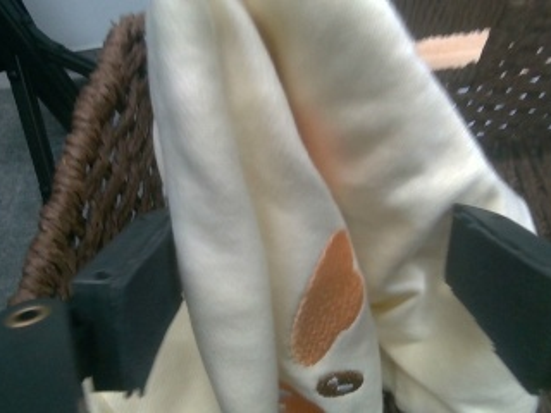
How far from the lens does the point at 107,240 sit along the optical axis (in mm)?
131

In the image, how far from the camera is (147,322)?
69mm

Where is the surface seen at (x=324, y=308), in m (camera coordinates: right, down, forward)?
(0.013, 0.027, 0.099)

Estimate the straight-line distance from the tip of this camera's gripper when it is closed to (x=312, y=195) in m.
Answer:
0.029

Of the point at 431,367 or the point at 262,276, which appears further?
the point at 431,367

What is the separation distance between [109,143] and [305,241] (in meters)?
0.088

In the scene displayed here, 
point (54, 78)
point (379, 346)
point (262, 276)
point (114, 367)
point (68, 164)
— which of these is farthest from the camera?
point (54, 78)

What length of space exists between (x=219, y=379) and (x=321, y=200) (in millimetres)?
48

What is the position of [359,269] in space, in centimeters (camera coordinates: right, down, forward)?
(2.4, 1.8, 10.6)

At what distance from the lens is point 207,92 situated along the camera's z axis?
0.229 ft

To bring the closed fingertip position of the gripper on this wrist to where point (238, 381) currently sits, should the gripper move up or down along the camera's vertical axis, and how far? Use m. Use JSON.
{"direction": "down", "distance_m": 0.034}

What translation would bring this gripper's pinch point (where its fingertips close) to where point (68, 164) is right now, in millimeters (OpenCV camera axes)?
(-76, -20, 4)

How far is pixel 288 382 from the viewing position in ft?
0.351

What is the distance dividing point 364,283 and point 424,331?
0.033 metres

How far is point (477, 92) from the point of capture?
0.647 ft

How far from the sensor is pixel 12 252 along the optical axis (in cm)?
107.1

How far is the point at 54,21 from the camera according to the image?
1.191 metres

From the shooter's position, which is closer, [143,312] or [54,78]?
[143,312]

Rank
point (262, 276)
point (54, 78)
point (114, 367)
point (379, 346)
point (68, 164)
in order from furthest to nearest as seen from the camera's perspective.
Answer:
1. point (54, 78)
2. point (379, 346)
3. point (68, 164)
4. point (262, 276)
5. point (114, 367)

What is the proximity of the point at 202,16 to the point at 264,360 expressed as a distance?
7.2 cm

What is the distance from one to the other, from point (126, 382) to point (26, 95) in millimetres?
1272

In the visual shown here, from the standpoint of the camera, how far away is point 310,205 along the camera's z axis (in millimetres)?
86

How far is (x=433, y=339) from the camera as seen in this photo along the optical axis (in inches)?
4.85

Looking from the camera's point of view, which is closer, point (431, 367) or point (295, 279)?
point (295, 279)

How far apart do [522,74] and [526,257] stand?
0.165 metres

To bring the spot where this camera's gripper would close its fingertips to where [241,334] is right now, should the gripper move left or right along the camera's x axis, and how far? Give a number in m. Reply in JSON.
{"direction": "left", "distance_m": 0.018}

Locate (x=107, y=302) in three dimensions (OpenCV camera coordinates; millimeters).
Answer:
(-27, 16, 61)
